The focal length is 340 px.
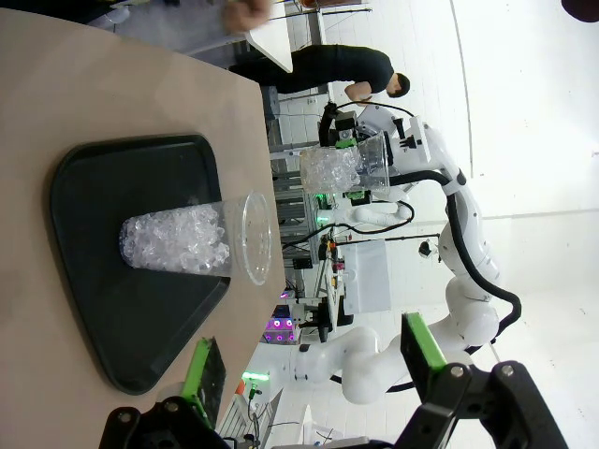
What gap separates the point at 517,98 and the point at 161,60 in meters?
4.350

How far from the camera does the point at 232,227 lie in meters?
0.290

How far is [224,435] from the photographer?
720 mm

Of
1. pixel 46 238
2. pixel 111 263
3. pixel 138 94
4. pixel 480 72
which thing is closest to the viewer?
pixel 46 238

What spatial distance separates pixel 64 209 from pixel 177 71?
0.971 ft

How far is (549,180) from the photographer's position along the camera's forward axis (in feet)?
11.612

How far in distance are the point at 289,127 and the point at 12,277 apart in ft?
11.460

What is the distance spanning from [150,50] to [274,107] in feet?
6.891

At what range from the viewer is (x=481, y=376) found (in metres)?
0.096

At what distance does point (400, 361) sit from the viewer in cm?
77.5

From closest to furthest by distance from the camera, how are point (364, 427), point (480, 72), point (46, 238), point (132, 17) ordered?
point (46, 238) → point (132, 17) → point (364, 427) → point (480, 72)

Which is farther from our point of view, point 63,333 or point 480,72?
point 480,72

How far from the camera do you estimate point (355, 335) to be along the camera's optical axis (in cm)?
92.0

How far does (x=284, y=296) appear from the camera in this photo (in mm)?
2815

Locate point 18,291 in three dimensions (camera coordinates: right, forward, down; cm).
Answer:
(-21.9, 19.3, 4.7)

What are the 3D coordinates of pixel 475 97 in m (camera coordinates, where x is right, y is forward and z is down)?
(2.103, 3.483, -1.605)

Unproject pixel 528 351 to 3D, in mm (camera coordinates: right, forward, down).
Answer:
(2433, 2891, 1285)

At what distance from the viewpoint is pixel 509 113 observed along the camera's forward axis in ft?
11.292

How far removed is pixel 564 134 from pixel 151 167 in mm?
4801

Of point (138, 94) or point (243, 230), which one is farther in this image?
point (138, 94)

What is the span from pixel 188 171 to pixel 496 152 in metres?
4.157

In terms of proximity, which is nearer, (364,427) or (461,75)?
(364,427)

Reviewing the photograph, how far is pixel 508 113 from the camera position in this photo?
344.4 centimetres
